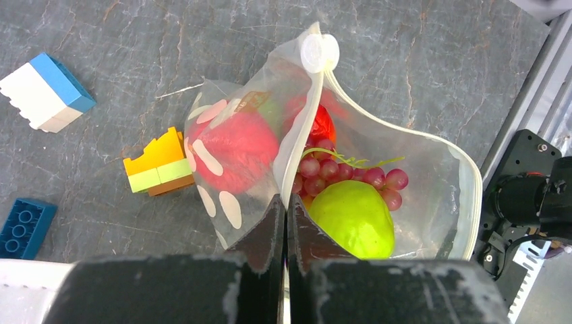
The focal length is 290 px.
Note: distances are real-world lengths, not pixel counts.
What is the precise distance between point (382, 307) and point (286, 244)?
0.073m

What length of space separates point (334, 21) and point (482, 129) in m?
0.254

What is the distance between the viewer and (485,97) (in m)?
0.408

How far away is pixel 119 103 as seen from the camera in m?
0.352

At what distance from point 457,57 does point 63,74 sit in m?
0.498

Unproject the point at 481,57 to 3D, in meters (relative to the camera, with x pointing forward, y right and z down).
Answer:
(0.413, 0.272, -0.150)

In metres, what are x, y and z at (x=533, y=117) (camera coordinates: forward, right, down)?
(0.412, 0.346, -0.065)

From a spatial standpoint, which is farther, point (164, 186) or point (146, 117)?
point (146, 117)

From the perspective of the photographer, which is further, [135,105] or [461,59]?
[461,59]

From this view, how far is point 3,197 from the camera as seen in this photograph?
33.0 centimetres

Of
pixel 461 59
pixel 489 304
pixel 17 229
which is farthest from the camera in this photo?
pixel 461 59

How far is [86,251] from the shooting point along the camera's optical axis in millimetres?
334

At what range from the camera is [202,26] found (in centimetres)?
37.2

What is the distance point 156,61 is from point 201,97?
73mm

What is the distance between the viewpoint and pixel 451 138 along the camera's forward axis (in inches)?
15.63

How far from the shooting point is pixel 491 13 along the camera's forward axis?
421 millimetres

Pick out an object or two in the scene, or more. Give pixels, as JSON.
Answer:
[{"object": "zipper", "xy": [300, 128]}]

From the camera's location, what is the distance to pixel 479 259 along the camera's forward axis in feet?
1.243
